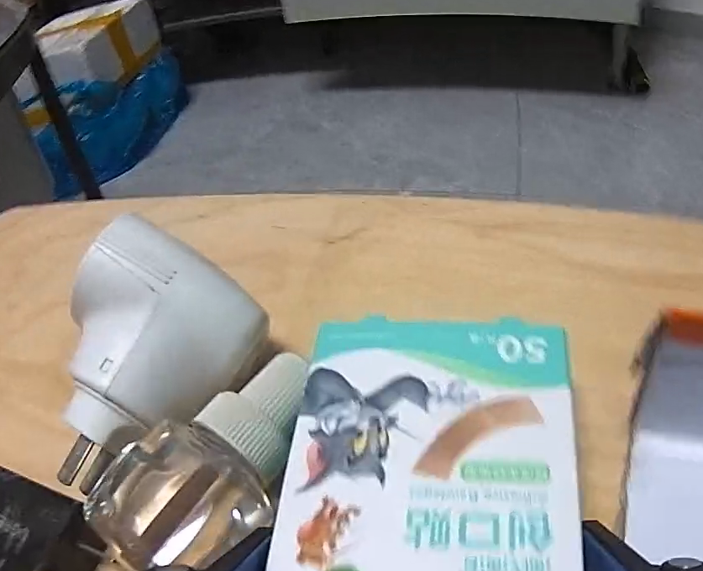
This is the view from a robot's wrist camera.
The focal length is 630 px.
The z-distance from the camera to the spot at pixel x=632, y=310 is 204 mm.
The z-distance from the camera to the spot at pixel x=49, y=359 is 233 mm.
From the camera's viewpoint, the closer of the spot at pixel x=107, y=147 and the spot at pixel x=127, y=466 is the spot at pixel x=127, y=466.
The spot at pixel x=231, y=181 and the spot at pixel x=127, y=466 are 903 mm apart.
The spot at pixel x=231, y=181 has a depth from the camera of 1024 mm.
